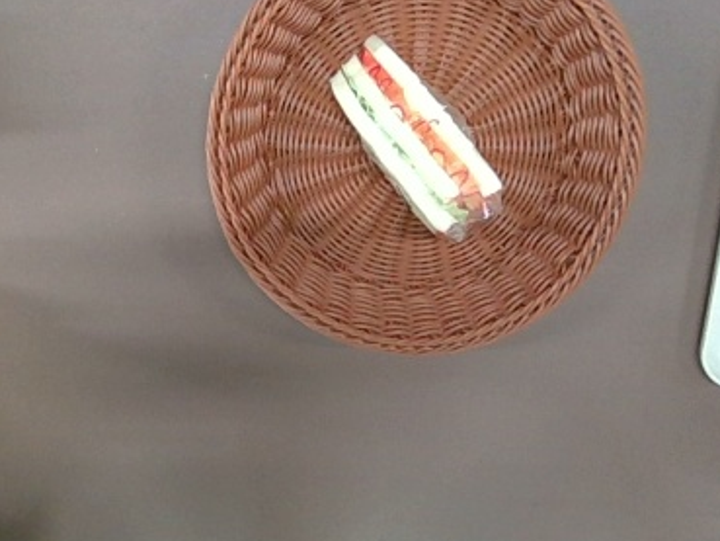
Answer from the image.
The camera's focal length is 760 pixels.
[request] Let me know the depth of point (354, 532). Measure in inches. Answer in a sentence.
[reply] The z-distance from the camera to point (354, 532) is 26.4 inches.
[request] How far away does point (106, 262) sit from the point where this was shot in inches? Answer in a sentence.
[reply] From the viewpoint of this photo, point (106, 262) is 23.6 inches away.
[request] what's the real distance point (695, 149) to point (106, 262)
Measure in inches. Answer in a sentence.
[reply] Measured point to point, point (695, 149) and point (106, 262) are 18.0 inches apart.
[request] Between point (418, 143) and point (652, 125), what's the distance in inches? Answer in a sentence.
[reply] In the real scene, point (418, 143) and point (652, 125) are separated by 8.0 inches, point to point.
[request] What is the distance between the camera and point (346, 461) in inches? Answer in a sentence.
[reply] The depth of point (346, 461) is 25.6 inches.
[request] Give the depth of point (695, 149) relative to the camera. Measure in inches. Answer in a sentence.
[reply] Along the camera's viewing axis, point (695, 149) is 22.9 inches out.
